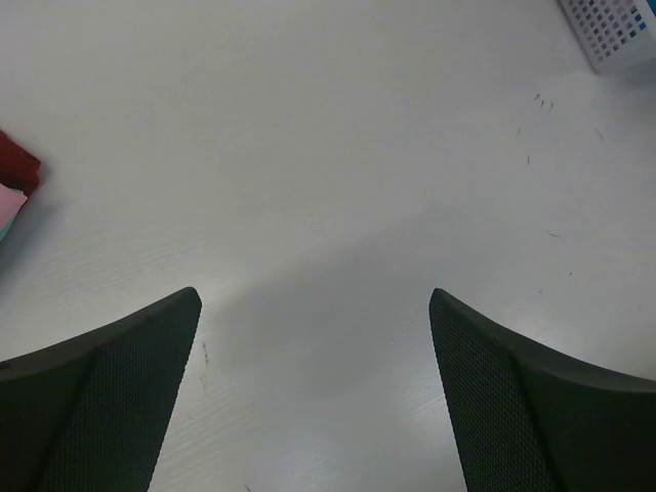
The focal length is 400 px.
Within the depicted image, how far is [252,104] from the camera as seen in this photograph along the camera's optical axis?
1.388 feet

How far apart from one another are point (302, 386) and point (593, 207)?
0.415 metres

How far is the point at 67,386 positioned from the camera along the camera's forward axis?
0.242ft

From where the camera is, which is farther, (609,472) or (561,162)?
(561,162)

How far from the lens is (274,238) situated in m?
0.405

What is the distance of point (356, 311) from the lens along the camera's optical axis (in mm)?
411

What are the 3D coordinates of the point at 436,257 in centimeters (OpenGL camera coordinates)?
(11.8, -0.9, -44.0)

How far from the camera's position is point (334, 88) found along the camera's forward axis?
1.464 ft

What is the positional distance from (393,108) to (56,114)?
0.343 m

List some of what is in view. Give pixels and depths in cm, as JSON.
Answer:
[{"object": "red t-shirt", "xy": [15, 164], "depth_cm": 34.1}]

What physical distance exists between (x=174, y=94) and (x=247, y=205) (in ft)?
0.446

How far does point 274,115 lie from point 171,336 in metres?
0.348

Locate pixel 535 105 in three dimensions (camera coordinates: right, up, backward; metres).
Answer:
(0.261, 0.182, -0.501)

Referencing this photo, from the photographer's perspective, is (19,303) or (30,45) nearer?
(19,303)

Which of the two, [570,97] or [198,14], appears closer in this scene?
[198,14]

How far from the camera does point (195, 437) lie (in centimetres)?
36.2

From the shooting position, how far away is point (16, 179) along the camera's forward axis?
34.3 centimetres

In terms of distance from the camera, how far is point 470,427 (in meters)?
0.105
